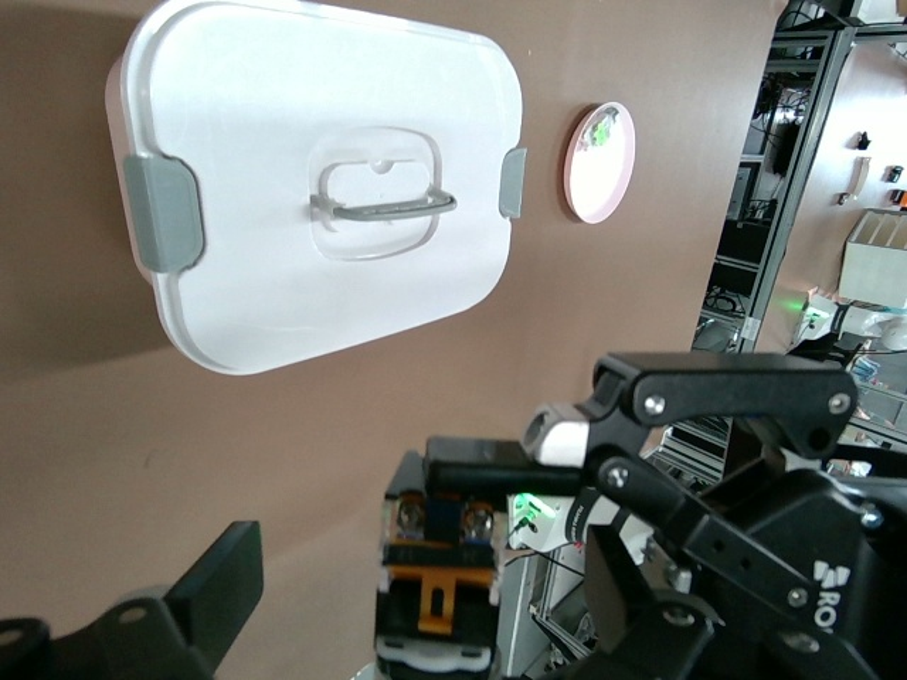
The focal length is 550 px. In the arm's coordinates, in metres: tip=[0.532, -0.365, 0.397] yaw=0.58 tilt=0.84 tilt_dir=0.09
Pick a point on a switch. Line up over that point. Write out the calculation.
Switch: at (440, 581)
Going straight down, the gripper lands at: (423, 553)
Error right in the picture ≈ -0.003 m
Error up in the picture ≈ -0.001 m
Picture right, in the arm's axes = (cos(yaw), sin(yaw)) = (cos(0.58), sin(0.58)) = (0.836, 0.548)
Picture up, in the arm's axes = (-sin(yaw), cos(yaw)) = (-0.548, 0.836)
Move = error right × picture right + error up × picture up = -0.003 × (0.836, 0.548) + (-0.001) × (-0.548, 0.836) = (-0.002, -0.002) m
Goal = tip + move = (0.532, -0.365) + (-0.002, -0.002) = (0.530, -0.367) m
Length of the move = √((-0.002)² + (-0.002)²) = 0.003 m
Lined up to begin with (within 0.02 m)? 0.003 < 0.02, so yes
